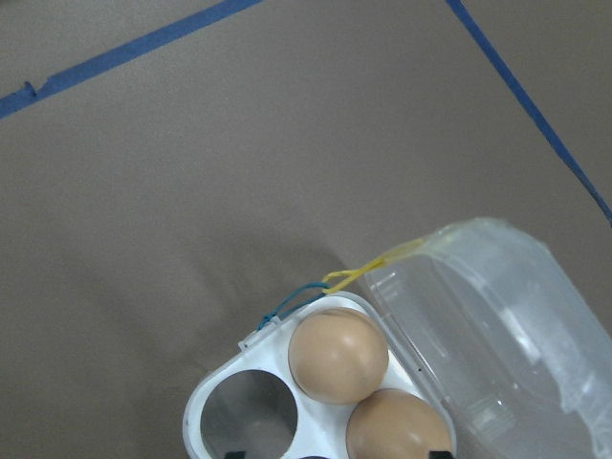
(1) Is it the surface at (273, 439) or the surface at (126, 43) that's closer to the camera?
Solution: surface at (273, 439)
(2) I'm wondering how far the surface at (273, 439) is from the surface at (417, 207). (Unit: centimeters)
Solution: 15.2
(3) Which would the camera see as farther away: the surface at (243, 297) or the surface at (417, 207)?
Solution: surface at (417, 207)
